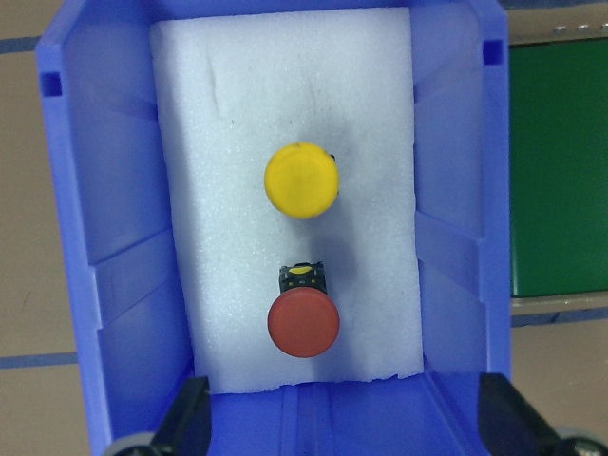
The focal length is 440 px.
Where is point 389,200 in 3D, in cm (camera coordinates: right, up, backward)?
(5.6, 1.8, -30.4)

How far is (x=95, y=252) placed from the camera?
0.208 m

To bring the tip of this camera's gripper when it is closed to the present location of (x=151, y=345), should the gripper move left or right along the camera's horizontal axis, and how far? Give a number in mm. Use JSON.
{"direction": "left", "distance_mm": 104}

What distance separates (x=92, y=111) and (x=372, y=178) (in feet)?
0.574

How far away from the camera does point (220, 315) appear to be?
312 mm

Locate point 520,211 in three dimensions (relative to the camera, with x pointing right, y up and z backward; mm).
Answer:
(128, 10, -265)

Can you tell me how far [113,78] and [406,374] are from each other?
0.272 metres

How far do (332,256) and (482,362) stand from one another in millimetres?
126

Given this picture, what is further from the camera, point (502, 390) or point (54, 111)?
point (54, 111)

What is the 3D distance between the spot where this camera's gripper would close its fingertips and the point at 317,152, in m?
0.115

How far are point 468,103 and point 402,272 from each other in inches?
5.37

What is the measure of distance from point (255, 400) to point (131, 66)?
23.5cm

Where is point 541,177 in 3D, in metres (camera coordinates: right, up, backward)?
(0.139, 0.030, -0.262)

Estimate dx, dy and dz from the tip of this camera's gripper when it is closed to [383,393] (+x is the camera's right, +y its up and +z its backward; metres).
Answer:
(0.041, -0.058, -0.146)

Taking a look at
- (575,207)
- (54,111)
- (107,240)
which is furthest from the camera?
(575,207)

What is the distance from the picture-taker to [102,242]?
0.215 m

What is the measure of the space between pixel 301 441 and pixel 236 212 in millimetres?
152

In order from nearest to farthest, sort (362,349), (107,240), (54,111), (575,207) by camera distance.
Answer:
(54,111) → (107,240) → (575,207) → (362,349)

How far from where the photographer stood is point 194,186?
30.2 cm

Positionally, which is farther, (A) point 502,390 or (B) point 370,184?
(B) point 370,184

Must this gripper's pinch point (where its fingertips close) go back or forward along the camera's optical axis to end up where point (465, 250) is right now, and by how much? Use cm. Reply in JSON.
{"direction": "forward", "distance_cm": 6.0}

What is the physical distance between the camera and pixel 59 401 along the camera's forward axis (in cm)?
34.3

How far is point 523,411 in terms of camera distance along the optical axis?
11.9cm

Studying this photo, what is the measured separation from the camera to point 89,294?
20.3 cm

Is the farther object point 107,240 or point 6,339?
point 6,339

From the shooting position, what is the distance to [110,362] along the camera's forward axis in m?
0.212

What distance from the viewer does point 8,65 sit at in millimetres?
309
